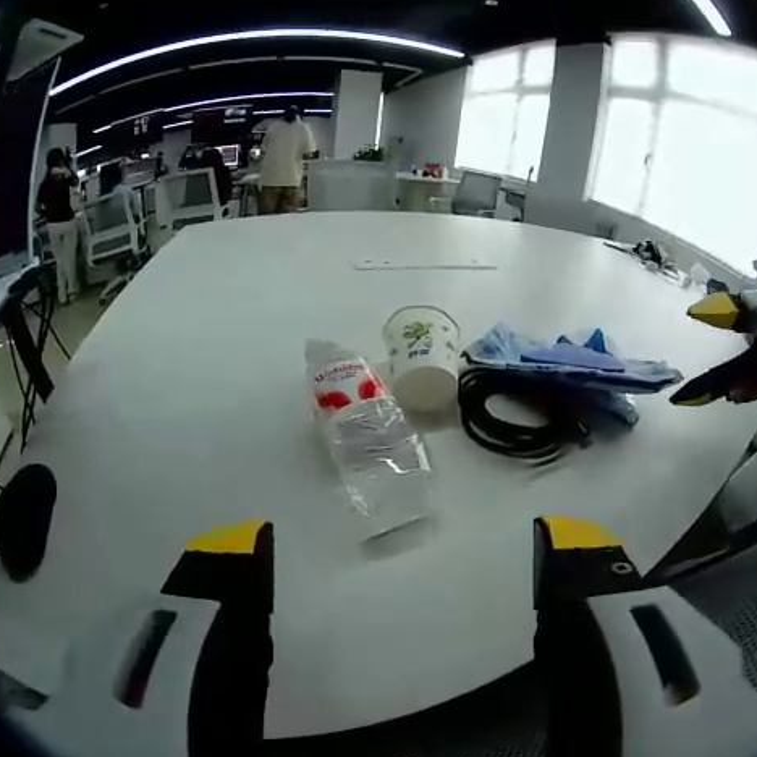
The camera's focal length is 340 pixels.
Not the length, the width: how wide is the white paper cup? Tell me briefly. About 5.8 cm, judging by the image.
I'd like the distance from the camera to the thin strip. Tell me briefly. 62.5 cm from the camera.
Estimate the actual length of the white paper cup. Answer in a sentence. My estimate is 9.7 cm.
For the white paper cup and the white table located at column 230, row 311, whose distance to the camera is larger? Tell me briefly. Farther: the white table
